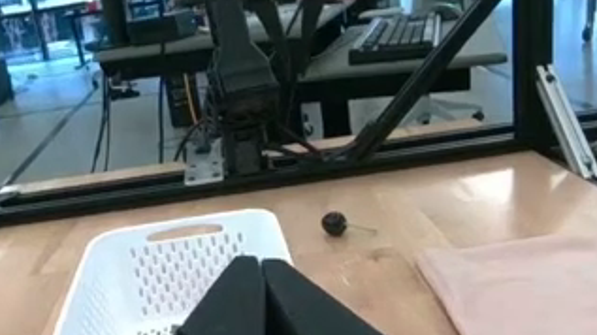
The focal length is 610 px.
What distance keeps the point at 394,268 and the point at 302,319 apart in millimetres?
491

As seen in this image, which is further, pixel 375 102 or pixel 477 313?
pixel 375 102

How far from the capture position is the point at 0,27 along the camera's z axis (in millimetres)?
4623

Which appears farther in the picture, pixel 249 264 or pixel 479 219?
pixel 479 219

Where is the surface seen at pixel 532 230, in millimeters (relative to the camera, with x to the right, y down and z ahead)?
(215, 60, 605)

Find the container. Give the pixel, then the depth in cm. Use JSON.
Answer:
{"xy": [149, 298], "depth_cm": 49.3}

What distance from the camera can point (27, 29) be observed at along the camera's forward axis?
4.652 m

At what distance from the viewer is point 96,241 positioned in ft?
1.521

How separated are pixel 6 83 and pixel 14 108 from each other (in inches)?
19.98

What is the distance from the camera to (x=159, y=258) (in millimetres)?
488

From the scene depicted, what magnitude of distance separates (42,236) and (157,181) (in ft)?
0.566

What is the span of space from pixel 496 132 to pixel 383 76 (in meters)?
0.294

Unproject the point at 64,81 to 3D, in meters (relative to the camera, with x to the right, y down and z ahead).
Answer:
(-1.893, -0.697, 4.748)

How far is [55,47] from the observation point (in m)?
4.708

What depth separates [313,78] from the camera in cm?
112.4

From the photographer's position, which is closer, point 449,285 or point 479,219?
point 449,285

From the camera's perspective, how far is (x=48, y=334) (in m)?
0.503

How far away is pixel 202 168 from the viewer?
809 mm
